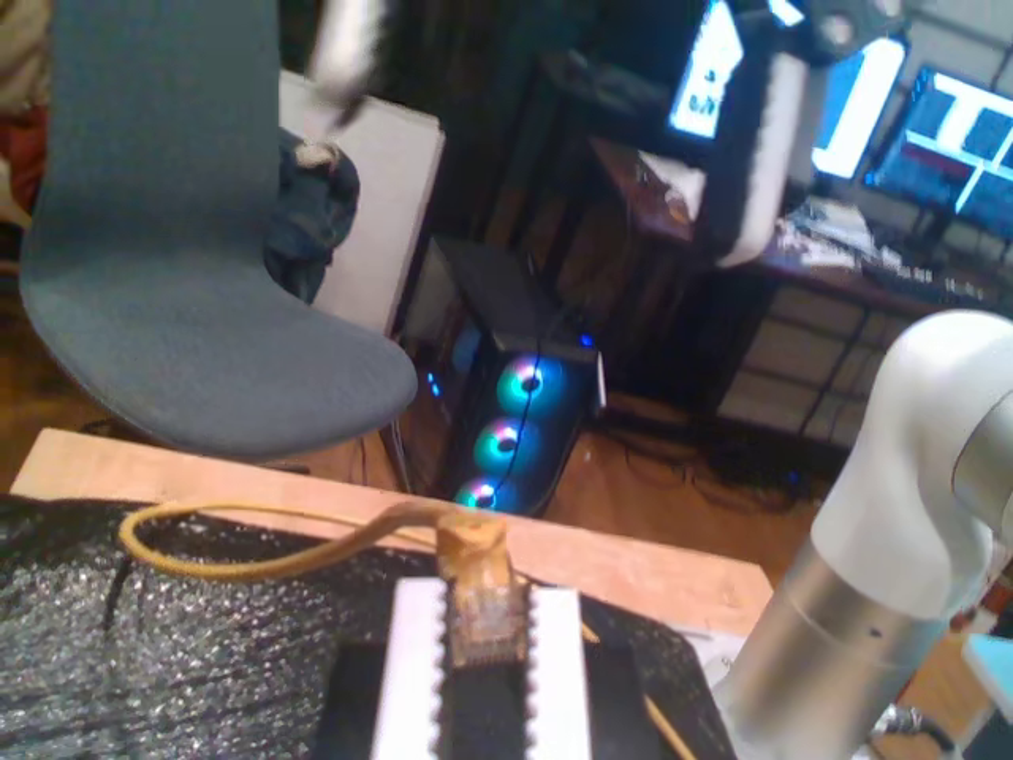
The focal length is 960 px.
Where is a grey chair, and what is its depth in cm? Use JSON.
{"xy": [189, 287], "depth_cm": 145.8}
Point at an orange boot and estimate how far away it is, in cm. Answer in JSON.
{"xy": [470, 548], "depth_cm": 13.5}
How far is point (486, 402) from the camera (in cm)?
164.0
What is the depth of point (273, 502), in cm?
70.7
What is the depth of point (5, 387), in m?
1.914
